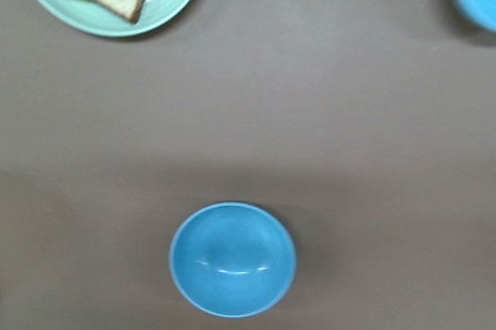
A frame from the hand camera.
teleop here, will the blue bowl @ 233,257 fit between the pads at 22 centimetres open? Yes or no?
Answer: yes
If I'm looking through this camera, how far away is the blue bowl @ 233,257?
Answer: approximately 49.4 centimetres
